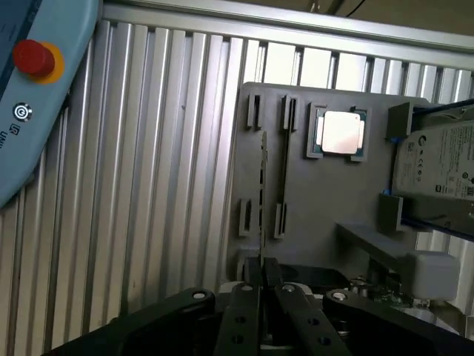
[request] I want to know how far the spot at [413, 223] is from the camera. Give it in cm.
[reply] Approximately 27.7 centimeters.
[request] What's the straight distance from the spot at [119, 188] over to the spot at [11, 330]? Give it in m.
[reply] Approximately 0.198 meters.
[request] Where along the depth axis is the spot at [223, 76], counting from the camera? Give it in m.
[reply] Approximately 0.316 meters.
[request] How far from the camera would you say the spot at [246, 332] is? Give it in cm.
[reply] Approximately 7.9 centimeters.
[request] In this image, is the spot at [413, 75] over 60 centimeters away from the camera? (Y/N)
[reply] N.
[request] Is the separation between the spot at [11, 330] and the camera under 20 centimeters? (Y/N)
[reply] N.
